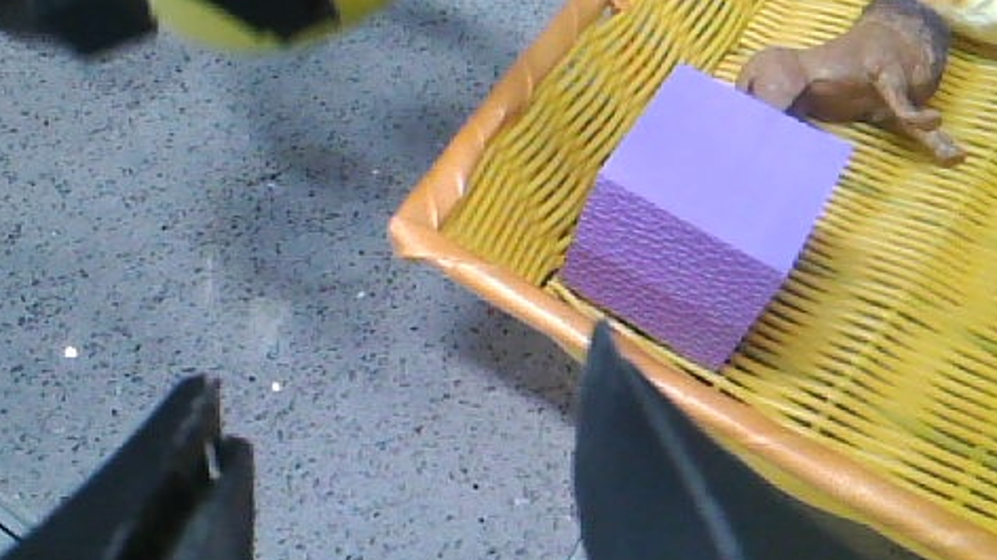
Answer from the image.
<question>Which side should I shove the yellow basket seen at 896,389 from, right or left, so it slides out of the frame across the more distant side edge?
(A) right
(B) left</question>
<answer>A</answer>
<question>If the yellow basket seen at 896,389 were pushed to the left in the image, would it end up nearer the photo's centre?
(A) no
(B) yes</question>
<answer>B</answer>
